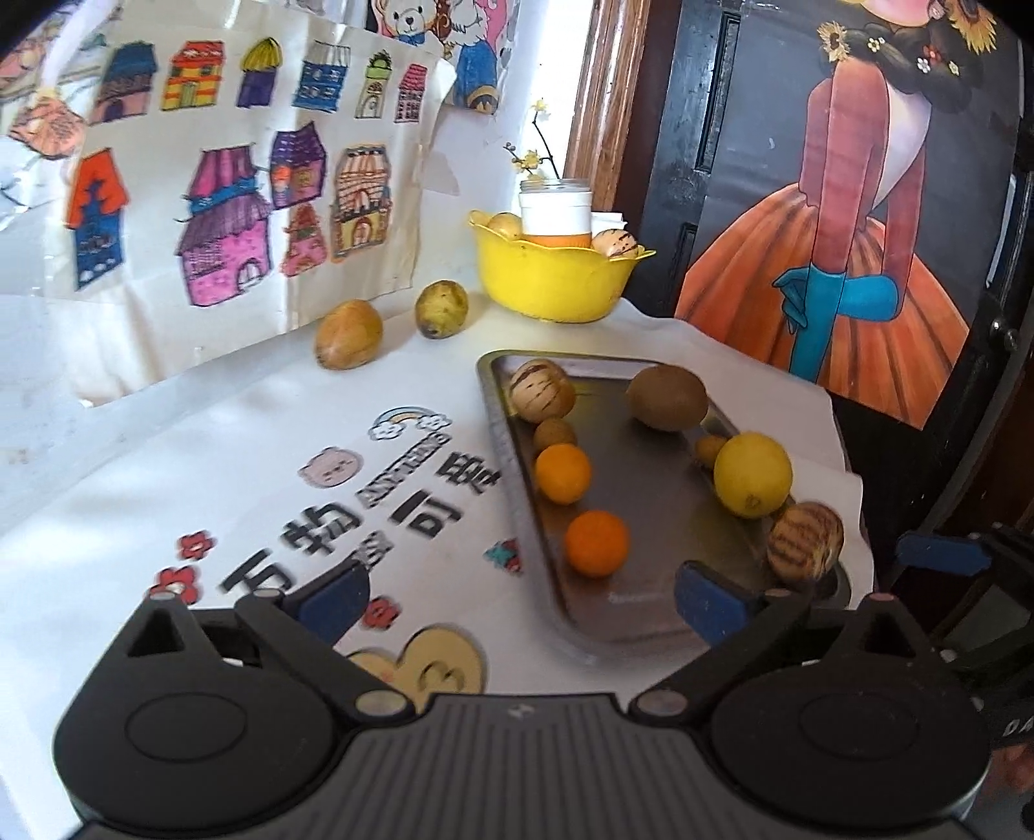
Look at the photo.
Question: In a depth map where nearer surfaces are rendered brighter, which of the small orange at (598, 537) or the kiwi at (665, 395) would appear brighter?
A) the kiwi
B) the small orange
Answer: B

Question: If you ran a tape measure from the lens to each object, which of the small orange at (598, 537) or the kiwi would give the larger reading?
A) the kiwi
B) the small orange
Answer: A

